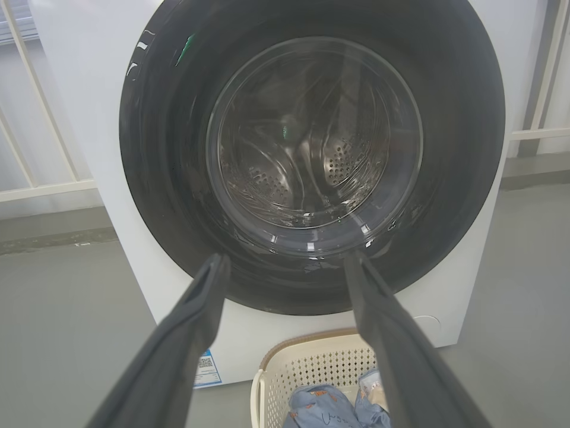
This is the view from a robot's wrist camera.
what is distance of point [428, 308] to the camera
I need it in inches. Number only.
21.5
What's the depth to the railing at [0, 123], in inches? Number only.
39.1
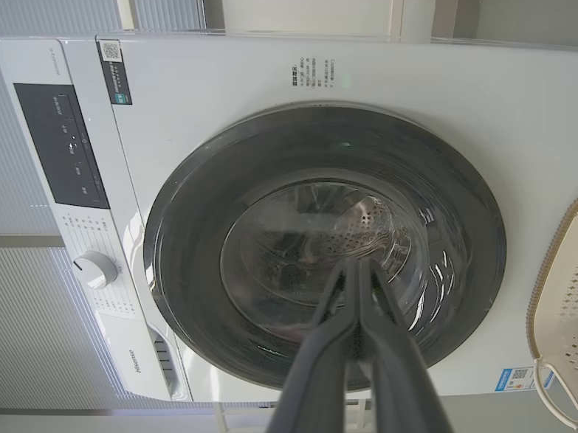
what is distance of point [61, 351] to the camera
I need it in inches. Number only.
74.9
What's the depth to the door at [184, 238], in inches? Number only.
18.2
